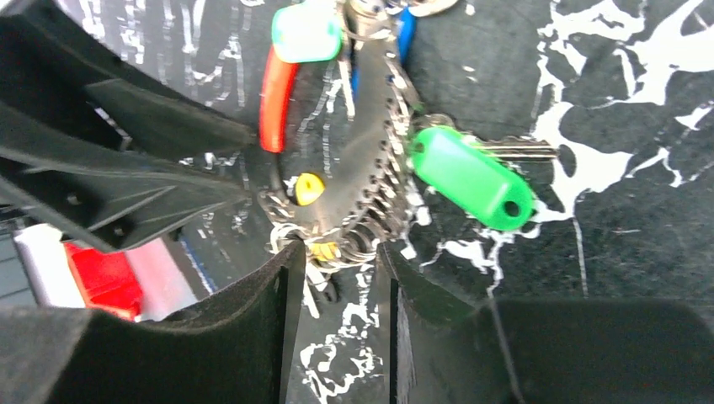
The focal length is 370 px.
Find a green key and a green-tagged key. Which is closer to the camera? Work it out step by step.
Green key: at (489, 191), depth ≈ 12.1 cm
Green-tagged key: at (306, 23), depth ≈ 14.8 cm
Depths: 12.1 < 14.8
Answer: green key
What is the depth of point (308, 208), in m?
0.201
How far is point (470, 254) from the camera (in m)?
0.141
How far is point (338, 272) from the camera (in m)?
0.206
